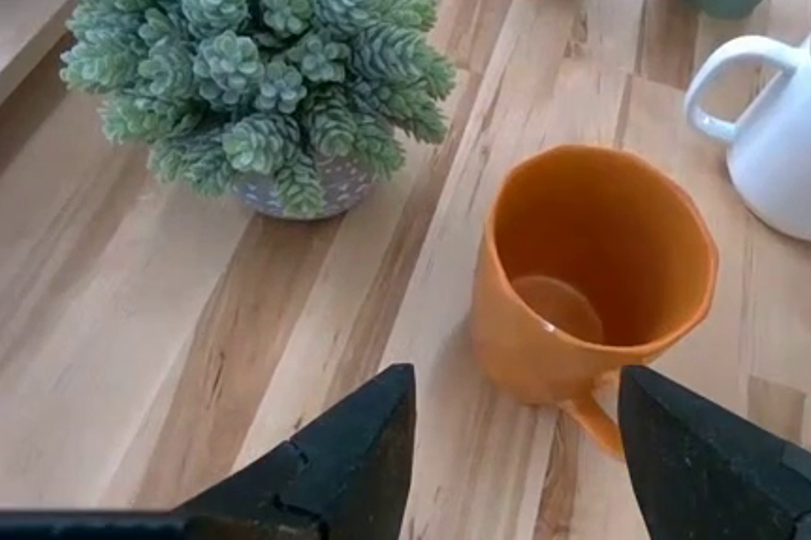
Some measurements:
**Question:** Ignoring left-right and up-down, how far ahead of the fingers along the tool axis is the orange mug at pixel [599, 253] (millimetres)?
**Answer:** 179

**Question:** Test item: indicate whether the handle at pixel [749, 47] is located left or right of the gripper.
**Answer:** right

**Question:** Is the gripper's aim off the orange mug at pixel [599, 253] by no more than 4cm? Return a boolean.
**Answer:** False

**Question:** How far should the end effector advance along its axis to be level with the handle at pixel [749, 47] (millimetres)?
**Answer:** 240

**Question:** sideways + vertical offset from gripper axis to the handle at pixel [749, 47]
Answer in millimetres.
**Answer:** right by 133; up by 65

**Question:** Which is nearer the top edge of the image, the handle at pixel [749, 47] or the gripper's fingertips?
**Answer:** The handle at pixel [749, 47]

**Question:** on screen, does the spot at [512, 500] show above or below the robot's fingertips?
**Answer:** Below

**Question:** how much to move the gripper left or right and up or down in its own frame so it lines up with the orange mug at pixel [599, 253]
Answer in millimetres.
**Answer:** right by 50; down by 28

